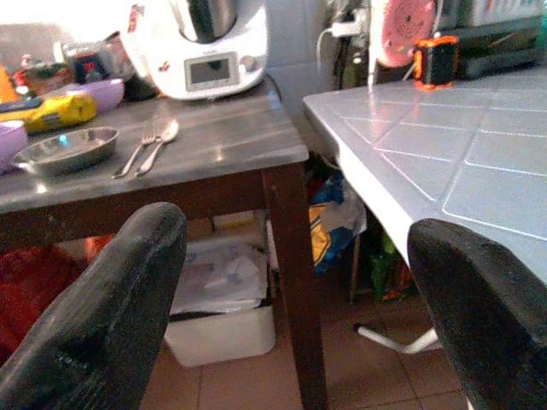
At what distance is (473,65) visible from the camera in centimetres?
64.3

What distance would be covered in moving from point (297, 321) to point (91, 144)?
1.578 feet

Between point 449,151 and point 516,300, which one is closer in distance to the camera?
point 516,300

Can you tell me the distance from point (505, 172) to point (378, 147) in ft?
0.464

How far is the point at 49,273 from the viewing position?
32.02 inches

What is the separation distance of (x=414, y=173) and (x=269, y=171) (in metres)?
0.196

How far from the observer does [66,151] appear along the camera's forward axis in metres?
0.572

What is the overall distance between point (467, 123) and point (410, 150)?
0.393 ft

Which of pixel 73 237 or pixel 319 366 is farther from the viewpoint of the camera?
pixel 319 366

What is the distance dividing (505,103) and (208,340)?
0.867m

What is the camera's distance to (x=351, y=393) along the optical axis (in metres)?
0.876

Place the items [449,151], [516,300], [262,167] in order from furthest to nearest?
[262,167] → [449,151] → [516,300]

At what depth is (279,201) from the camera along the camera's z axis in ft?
1.668

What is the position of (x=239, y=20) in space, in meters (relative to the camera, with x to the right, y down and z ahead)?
(-0.084, -0.427, 0.804)

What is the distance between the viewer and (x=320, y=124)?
0.567 metres

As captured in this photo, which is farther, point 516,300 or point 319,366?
point 319,366

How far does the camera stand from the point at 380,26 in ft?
2.125

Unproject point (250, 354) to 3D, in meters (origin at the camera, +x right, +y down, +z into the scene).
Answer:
(-0.072, 0.441, 1.001)

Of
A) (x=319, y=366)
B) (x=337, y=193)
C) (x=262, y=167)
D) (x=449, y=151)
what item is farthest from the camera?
(x=337, y=193)

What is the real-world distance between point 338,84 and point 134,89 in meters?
0.574

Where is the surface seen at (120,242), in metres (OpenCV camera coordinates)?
(-0.034, 0.009, 0.075)

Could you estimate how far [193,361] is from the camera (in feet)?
3.293

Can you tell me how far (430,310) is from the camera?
92 millimetres
